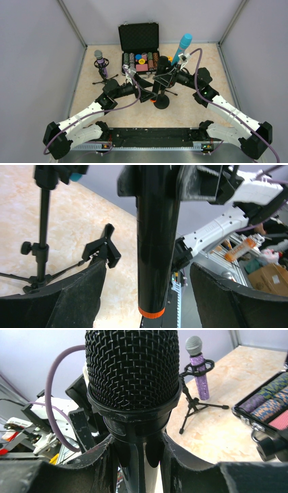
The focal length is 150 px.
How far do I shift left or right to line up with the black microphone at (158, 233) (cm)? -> Right: 1.0 cm.
